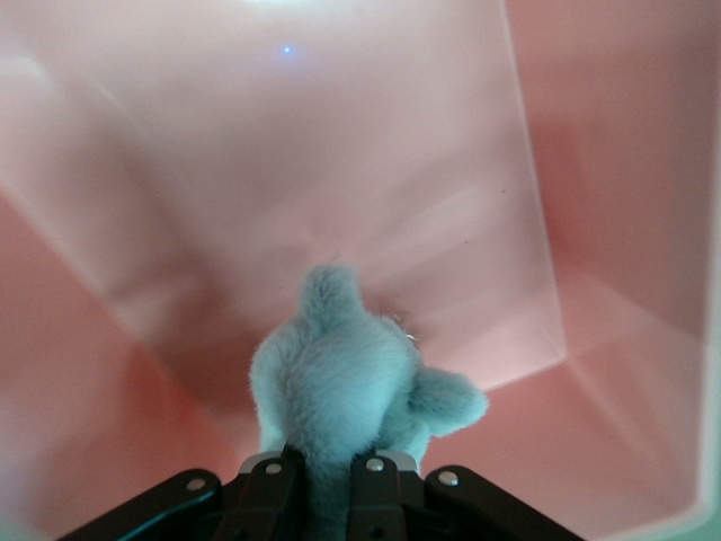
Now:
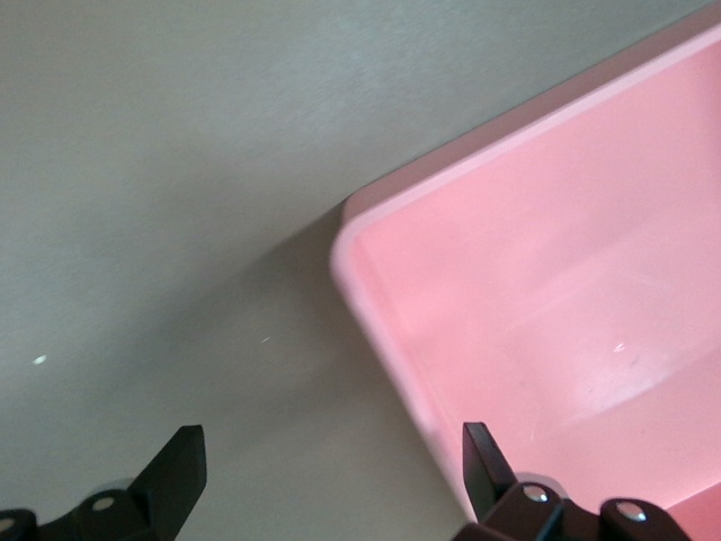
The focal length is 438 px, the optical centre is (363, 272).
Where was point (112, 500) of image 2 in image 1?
on the gripper
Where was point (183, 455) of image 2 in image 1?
on the gripper
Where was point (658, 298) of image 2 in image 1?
[355, 170]
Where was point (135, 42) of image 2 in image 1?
out of view
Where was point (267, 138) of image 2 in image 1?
out of view
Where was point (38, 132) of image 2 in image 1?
out of view
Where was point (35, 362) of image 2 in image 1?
out of view
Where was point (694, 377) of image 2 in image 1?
[418, 279]
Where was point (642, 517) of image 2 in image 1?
on the gripper
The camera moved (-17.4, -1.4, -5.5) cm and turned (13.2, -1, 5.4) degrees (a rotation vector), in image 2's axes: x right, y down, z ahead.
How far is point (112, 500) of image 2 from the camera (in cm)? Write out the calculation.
Match in image 1: it moves with the camera, so can't triangulate
Estimated depth ≈ 10.4 cm
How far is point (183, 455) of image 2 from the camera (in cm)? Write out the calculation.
Match in image 1: it moves with the camera, so can't triangulate
Estimated depth ≈ 13.1 cm
